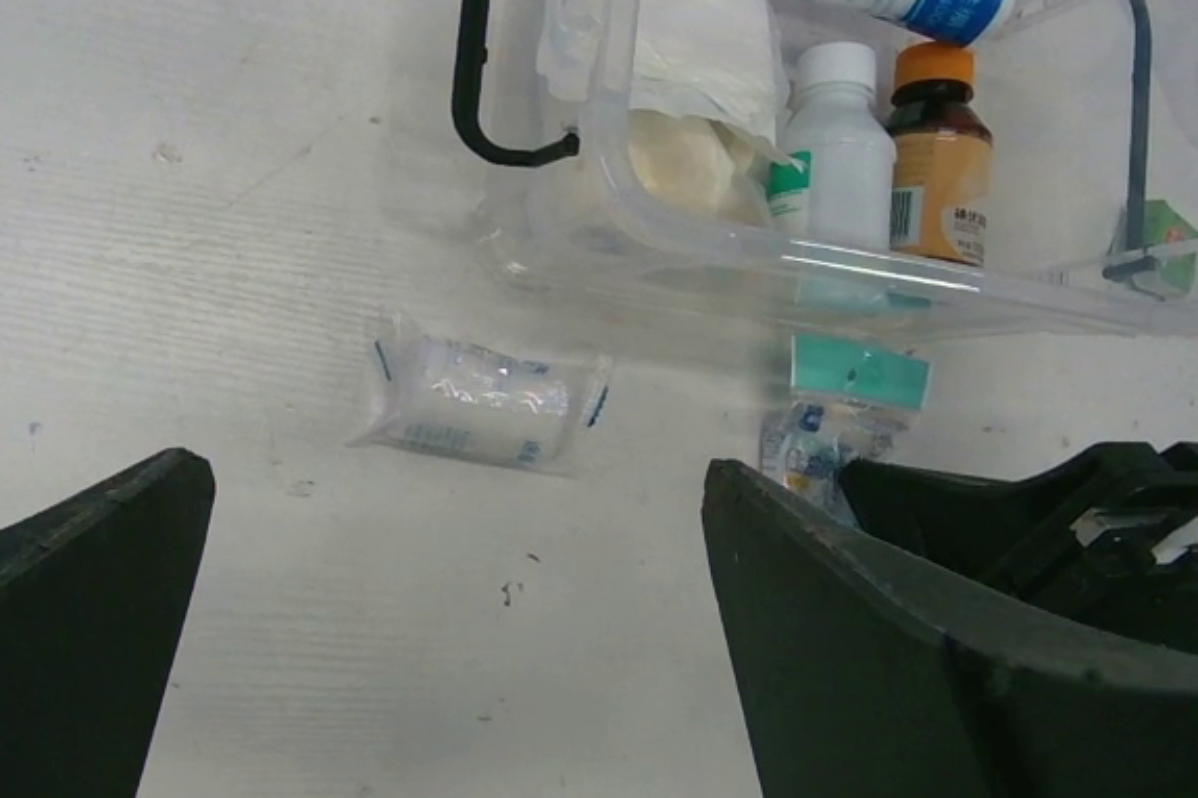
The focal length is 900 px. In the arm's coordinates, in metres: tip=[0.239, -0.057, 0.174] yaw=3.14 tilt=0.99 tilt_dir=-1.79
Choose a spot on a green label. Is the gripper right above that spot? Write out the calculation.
Green label: at (790, 173)
Where the gripper would land: (323, 454)
Gap right in the picture ≈ 0.164 m
Gap up in the picture ≈ 0.103 m
Picture right, in the arm's axes = (cos(yaw), sin(yaw)) = (cos(3.14), sin(3.14)) = (-1.000, 0.002)
Picture up, in the arm's axes = (-sin(yaw), cos(yaw)) = (-0.002, -1.000)
Move = gap right · picture right + gap up · picture up = 0.164 · (-1.000, 0.002) + 0.103 · (-0.002, -1.000) = (-0.164, -0.103) m
Target = tip + move = (0.239, -0.057) + (-0.164, -0.103) = (0.075, -0.160) m
Length of the move = √((-0.164)² + (-0.103)²) = 0.194 m
Lined up (within 0.02 m)? 0.194 ≥ 0.02, so no
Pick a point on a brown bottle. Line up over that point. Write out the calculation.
Brown bottle: at (938, 132)
Where the gripper would land: (323, 454)
Gap right in the picture ≈ 0.221 m
Gap up in the picture ≈ 0.121 m
Picture right, in the arm's axes = (cos(yaw), sin(yaw)) = (cos(3.14), sin(3.14)) = (-1.000, 0.002)
Picture up, in the arm's axes = (-sin(yaw), cos(yaw)) = (-0.002, -1.000)
Move = gap right · picture right + gap up · picture up = 0.221 · (-1.000, 0.002) + 0.121 · (-0.002, -1.000) = (-0.221, -0.121) m
Target = tip + move = (0.239, -0.057) + (-0.221, -0.121) = (0.018, -0.178) m
Length of the move = √((-0.221)² + (-0.121)²) = 0.252 m
Lined up already (within 0.02 m)? 0.252 ≥ 0.02, so no
